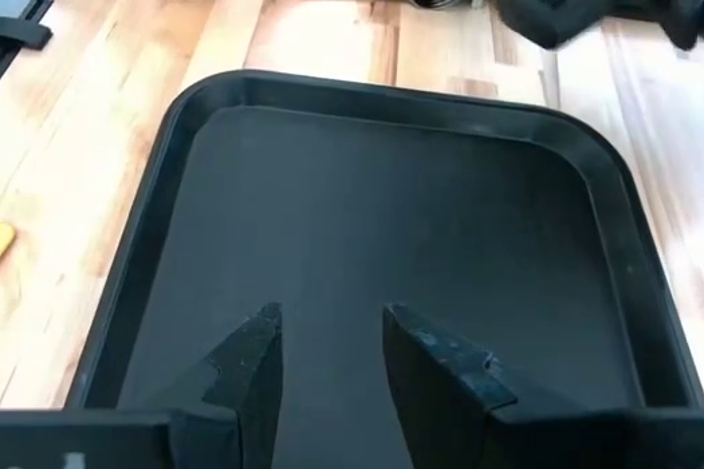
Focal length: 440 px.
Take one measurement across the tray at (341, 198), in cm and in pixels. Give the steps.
True size ≈ 35.3 cm
Edge pixels: (116, 256), (679, 327)
Size in pixels = sqrt((679 - 116)^2 + (327 - 256)^2) = 567 px
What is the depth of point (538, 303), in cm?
29.1
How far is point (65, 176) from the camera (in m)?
0.321
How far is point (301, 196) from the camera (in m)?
0.322
